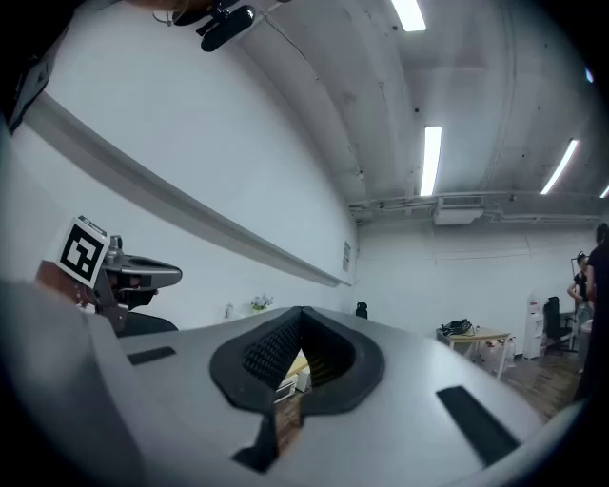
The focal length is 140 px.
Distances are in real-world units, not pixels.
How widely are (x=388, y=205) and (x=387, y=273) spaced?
147.2cm

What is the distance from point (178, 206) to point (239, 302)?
812 millimetres

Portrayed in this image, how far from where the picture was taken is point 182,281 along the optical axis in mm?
695

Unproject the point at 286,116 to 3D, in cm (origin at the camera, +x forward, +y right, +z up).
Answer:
(135.8, -20.7, 141.4)

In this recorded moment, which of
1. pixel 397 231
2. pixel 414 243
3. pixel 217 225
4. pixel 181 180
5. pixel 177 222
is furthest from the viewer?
pixel 397 231

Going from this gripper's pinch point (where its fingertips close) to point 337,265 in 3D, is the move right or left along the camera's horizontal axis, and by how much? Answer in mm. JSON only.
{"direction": "right", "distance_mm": 547}

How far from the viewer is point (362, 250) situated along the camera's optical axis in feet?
11.143

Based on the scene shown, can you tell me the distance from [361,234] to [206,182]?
351.9 cm

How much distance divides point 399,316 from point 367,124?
3405mm

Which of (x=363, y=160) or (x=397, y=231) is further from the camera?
(x=397, y=231)

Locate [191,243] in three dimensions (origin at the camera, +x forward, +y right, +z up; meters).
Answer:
(0.766, -0.711, -0.027)

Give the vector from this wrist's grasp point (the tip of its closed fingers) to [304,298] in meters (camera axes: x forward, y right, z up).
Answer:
(1.671, -0.004, -0.719)

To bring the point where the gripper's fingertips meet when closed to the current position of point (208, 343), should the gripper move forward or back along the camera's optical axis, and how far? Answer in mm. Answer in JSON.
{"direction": "back", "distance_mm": 54}

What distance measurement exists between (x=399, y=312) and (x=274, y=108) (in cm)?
381.0

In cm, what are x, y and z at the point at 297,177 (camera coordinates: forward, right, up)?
(148.8, -8.1, 66.7)

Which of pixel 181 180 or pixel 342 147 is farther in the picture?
pixel 342 147

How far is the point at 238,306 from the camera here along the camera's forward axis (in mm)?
1011

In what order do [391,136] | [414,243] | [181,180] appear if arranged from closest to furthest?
[181,180]
[391,136]
[414,243]

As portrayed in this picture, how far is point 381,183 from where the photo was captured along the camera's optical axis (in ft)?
7.999

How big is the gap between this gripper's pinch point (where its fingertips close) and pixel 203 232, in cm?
98.7

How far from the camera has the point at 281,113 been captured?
127.6 cm

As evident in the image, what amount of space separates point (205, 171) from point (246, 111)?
0.706m

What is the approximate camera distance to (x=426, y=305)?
2.159m

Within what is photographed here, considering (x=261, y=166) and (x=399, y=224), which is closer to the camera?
(x=261, y=166)

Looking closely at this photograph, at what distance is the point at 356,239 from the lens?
3435 millimetres

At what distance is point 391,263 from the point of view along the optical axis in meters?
2.893

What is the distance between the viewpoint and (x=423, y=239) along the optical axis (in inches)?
105.12
